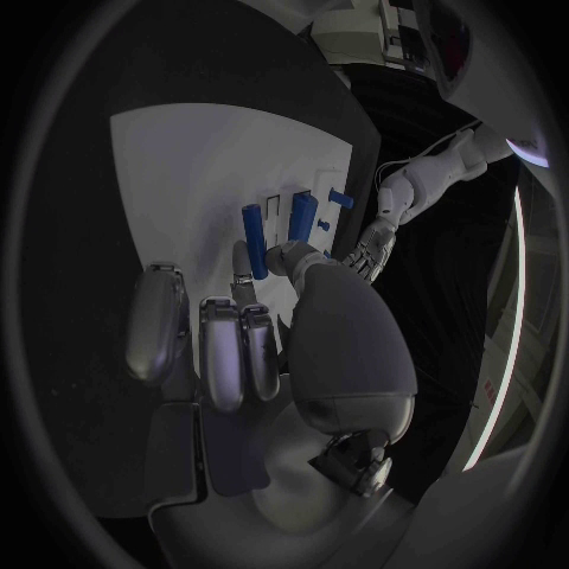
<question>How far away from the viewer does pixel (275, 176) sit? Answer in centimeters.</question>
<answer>15.9 centimeters.</answer>
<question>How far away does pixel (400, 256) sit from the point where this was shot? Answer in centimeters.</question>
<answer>68.8 centimeters.</answer>
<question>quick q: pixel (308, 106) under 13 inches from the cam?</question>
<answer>Yes.</answer>
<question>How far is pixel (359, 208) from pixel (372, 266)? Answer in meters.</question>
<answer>0.286 meters.</answer>
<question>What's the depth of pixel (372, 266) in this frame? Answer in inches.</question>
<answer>13.6 inches.</answer>
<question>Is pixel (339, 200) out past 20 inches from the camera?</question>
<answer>No.</answer>
